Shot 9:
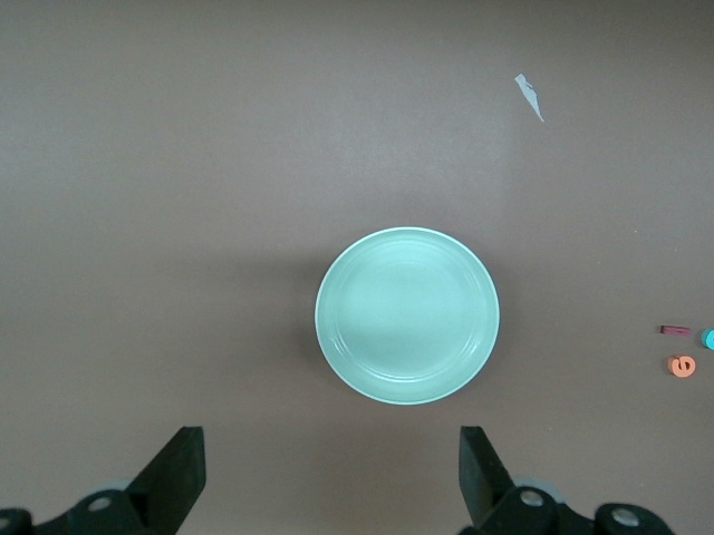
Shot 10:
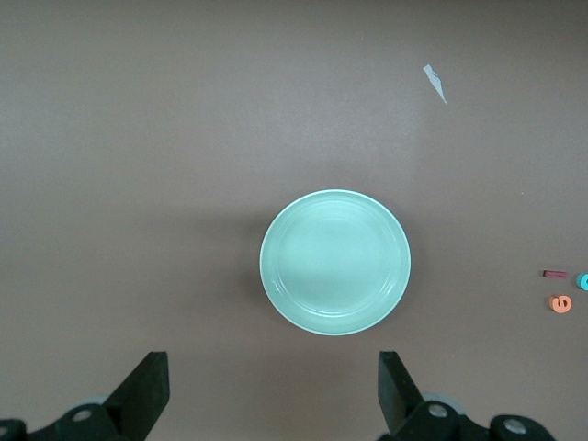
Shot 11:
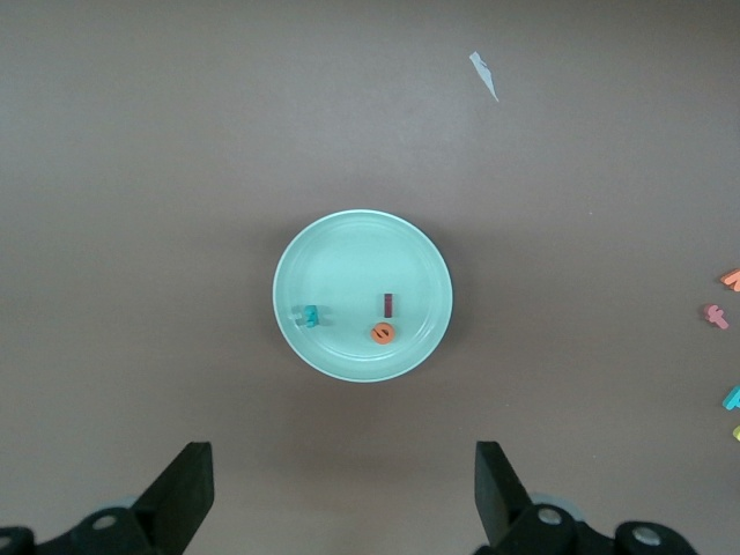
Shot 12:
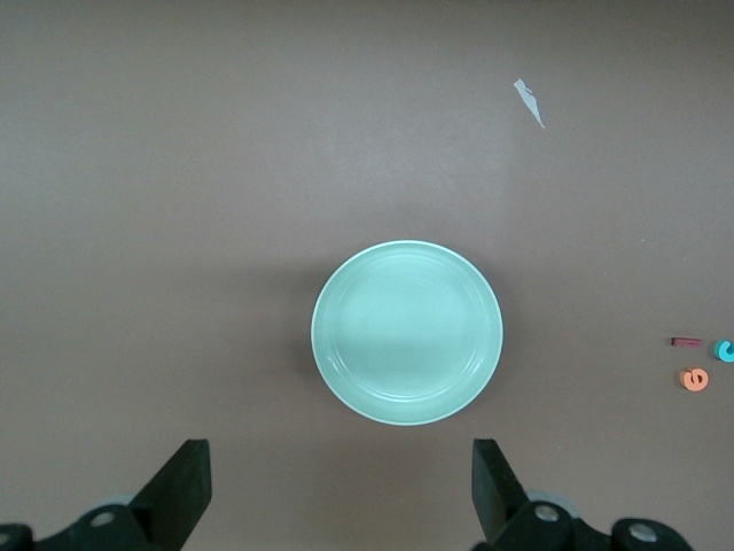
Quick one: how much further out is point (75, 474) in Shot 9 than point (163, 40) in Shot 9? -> Roughly 0.077m
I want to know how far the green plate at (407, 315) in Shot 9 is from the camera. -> Roughly 0.484m
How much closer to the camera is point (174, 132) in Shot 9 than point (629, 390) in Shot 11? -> 0.072m
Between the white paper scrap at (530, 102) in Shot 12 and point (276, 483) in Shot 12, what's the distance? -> Roughly 0.497m
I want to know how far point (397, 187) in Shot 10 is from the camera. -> Roughly 0.473m
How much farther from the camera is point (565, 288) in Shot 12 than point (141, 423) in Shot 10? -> 0.347m
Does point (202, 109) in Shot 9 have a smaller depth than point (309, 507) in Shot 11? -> Yes
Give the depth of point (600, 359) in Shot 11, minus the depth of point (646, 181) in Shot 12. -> 0.072m
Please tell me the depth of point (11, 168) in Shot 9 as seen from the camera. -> Roughly 0.472m
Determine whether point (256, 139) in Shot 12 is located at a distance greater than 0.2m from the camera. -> Yes
